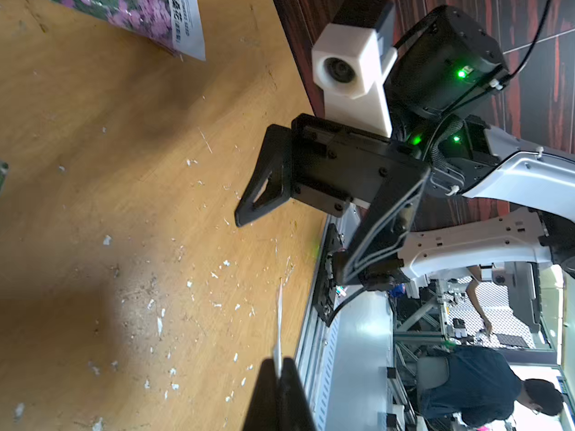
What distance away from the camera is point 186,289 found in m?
0.30

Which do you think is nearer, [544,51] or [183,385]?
[183,385]

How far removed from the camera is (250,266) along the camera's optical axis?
1.315ft

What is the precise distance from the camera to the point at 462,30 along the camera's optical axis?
0.721 feet

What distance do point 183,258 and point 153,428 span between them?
13.0 centimetres

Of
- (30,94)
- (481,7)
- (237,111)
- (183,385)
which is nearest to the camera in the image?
(30,94)

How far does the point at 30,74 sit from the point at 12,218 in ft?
0.30

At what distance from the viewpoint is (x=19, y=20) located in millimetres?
194

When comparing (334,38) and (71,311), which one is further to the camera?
(71,311)

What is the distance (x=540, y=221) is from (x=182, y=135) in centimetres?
49.0

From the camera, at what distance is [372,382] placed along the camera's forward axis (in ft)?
2.55

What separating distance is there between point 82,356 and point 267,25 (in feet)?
1.82

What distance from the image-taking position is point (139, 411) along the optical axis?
0.790 feet

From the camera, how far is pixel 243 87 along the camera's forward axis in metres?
0.45

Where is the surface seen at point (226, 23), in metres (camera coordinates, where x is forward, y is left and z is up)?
(0.430, 0.089, 0.263)

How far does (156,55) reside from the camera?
0.990 ft

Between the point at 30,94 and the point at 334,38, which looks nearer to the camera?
the point at 334,38

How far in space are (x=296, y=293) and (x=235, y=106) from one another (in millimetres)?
289

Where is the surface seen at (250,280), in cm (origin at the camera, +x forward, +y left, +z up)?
(39.9, 4.8, -7.7)

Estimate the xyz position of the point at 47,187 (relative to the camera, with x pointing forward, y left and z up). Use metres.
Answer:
(0.199, 0.162, 0.018)

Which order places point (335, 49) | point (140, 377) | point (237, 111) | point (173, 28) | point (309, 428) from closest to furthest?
point (309, 428), point (335, 49), point (140, 377), point (173, 28), point (237, 111)

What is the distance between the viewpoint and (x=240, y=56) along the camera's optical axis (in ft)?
1.49

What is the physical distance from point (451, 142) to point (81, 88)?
1.004 ft
